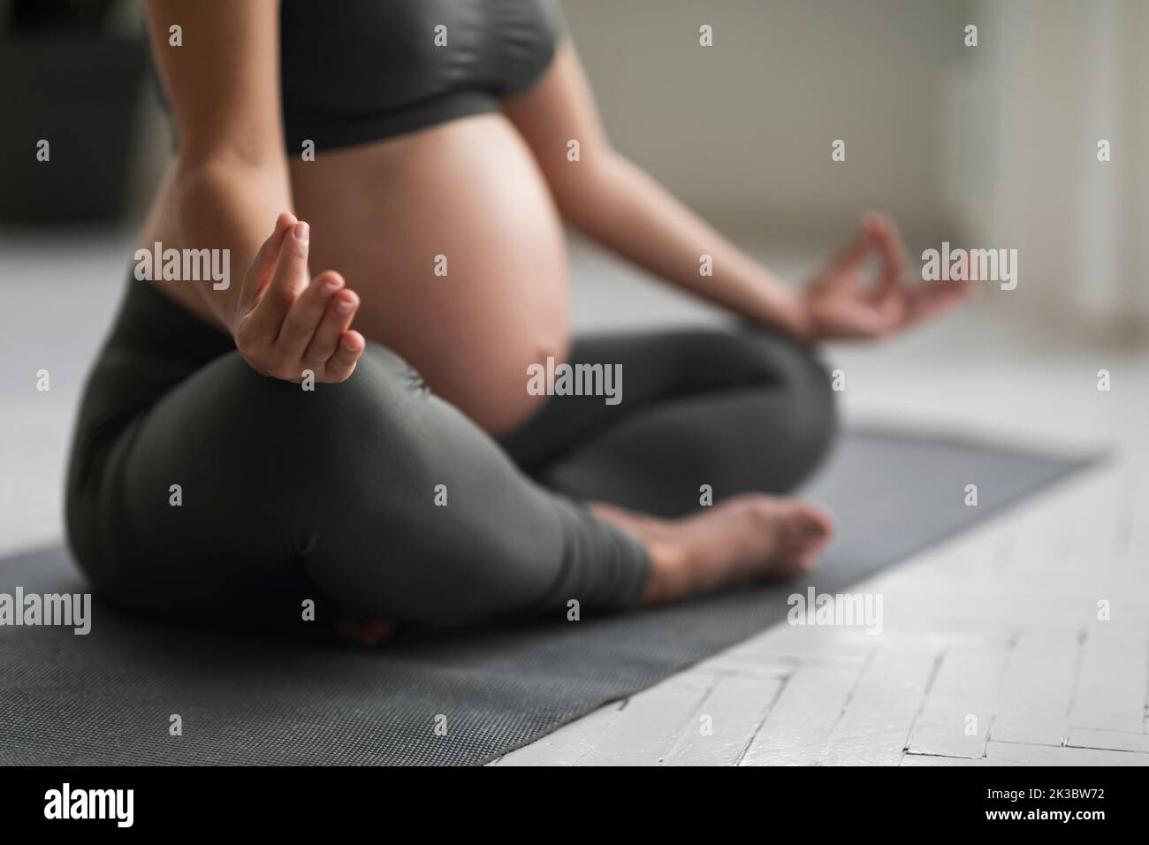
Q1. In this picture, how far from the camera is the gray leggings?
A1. about 5.8 ft

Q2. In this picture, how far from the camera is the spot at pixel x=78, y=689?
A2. about 5.9 ft

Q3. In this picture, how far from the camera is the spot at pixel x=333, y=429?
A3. about 5.7 ft

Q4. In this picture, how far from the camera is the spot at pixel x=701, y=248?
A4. about 7.4 ft

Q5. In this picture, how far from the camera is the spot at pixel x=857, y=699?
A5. about 6.0 ft

